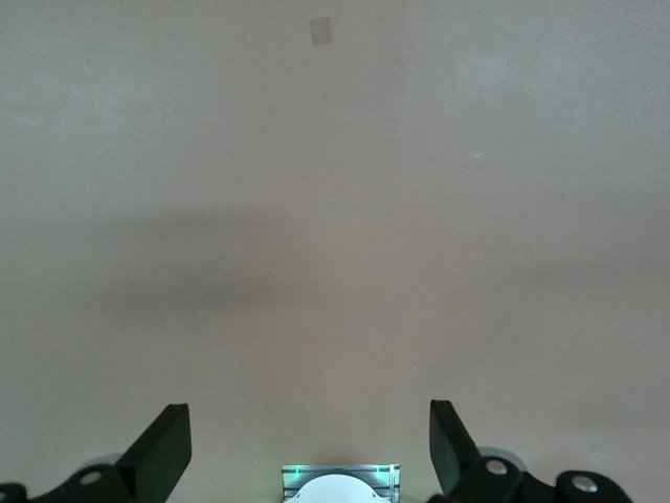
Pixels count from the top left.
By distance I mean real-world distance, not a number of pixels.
[request] how far point column 391, row 219 from point column 384, row 81
[reply] 17.3 cm
[request] distance from camera to point column 385, row 265?
[reply] 56.4 cm
[request] Estimate the true distance between point column 567, row 151 and point column 210, row 323.
[reply] 53.9 cm
